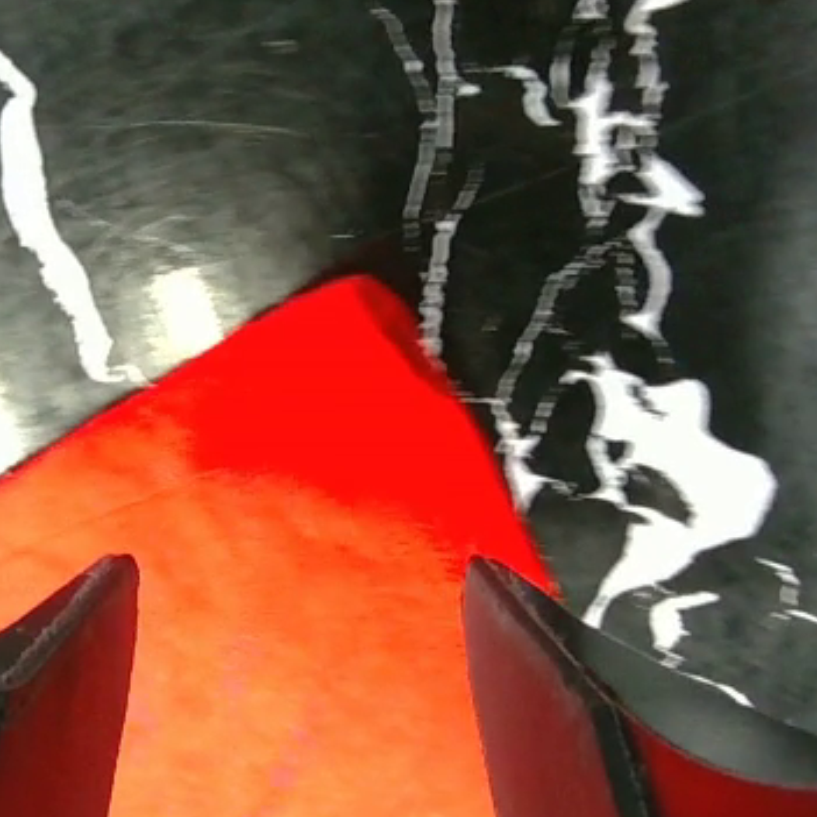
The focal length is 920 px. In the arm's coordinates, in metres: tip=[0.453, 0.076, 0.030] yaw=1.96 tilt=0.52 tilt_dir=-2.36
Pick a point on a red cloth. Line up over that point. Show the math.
Red cloth: at (301, 492)
Spot straight below the gripper: (319, 531)
Offset right in the picture ≈ -0.003 m
Offset up in the picture ≈ 0.008 m
Picture right, in the arm's axes = (cos(yaw), sin(yaw)) = (cos(1.96), sin(1.96)) = (-0.379, 0.925)
Picture up, in the arm's axes = (-sin(yaw), cos(yaw)) = (-0.925, -0.379)
Move = offset right × picture right + offset up × picture up = -0.003 × (-0.379, 0.925) + 0.008 × (-0.925, -0.379) = (-0.006, -0.006) m
Goal = tip + move = (0.453, 0.076) + (-0.006, -0.006) = (0.447, 0.070) m
Length of the move = √((-0.006)² + (-0.006)²) = 0.008 m
Lined up to begin with (within 0.02 m)? 0.008 < 0.02, so yes
